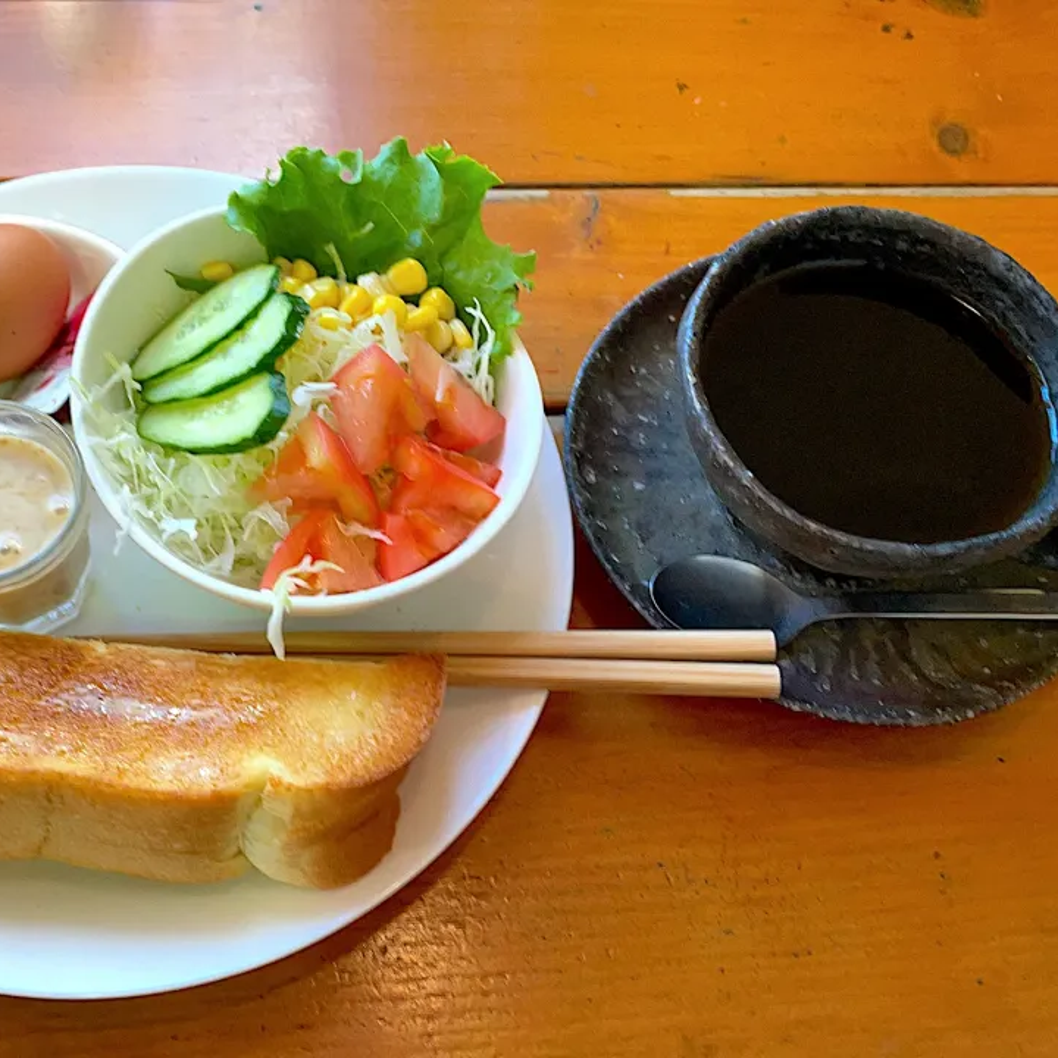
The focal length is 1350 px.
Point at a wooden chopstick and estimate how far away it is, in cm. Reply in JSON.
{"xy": [541, 656], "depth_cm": 28.1}
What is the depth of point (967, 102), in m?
0.385
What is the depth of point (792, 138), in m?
0.377
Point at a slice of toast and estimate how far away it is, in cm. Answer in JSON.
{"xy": [74, 747], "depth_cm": 26.4}
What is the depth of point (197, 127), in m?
0.366
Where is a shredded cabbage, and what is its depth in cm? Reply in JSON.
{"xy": [224, 482], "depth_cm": 28.6}
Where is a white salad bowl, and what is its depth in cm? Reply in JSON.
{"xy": [162, 300], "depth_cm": 30.4}
